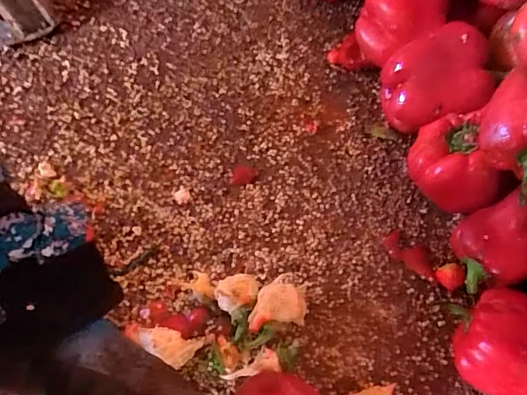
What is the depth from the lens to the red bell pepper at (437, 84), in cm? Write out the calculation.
Edges: (380, 97), (489, 56)
Actual span across the view ≈ 12.3 cm
Span in the image = √((489 − 380)² + (97 − 56)²) = 116 px
Focal length ≈ 450 px
Depth = focal length × actual span ÷ span in the image = 450 × 12.3 ÷ 116 = 47.7 cm
